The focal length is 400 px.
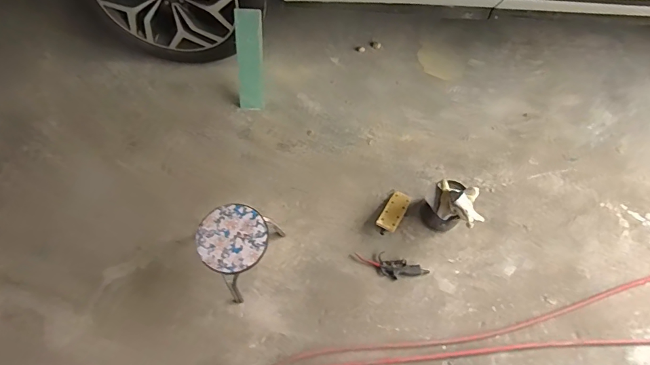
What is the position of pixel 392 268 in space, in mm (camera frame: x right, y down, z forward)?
(244, 310, 1461)

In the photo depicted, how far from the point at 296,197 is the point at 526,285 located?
898 millimetres

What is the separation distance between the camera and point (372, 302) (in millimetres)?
1412

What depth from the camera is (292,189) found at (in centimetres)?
162.8

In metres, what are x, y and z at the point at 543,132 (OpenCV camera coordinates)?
(0.919, -0.209, 1.698)

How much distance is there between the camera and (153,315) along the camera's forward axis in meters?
1.393

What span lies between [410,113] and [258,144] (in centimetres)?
65.6

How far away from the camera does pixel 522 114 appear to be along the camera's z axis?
1.739 metres

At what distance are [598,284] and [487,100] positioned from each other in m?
0.838

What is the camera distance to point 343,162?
166.1cm

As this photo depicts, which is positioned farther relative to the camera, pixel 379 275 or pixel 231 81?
pixel 231 81

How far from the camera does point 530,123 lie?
171.8 cm

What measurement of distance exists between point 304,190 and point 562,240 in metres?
0.981

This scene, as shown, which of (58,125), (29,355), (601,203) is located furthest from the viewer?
(58,125)

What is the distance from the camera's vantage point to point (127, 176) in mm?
1650

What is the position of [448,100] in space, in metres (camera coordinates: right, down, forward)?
(0.541, -0.359, 1.777)

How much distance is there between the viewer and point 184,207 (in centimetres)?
161.2

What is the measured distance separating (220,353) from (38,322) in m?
0.622

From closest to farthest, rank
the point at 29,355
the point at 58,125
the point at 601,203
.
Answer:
the point at 29,355
the point at 601,203
the point at 58,125

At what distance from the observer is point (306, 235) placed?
1.533 m

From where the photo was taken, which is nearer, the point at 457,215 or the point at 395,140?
the point at 457,215

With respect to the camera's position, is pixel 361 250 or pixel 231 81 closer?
pixel 361 250

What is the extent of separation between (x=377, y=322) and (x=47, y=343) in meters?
1.090
